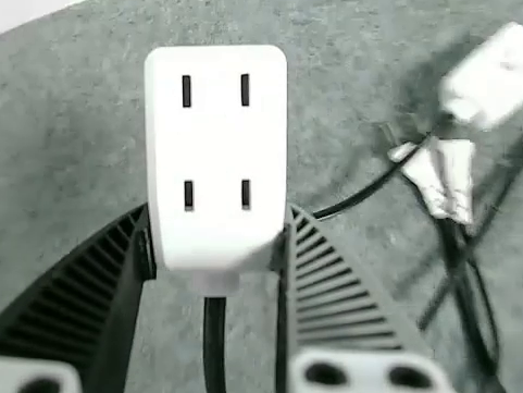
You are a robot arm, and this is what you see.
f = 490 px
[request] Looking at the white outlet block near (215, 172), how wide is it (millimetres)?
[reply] 32
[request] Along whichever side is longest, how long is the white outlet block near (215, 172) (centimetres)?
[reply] 5
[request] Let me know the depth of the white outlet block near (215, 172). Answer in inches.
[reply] 4
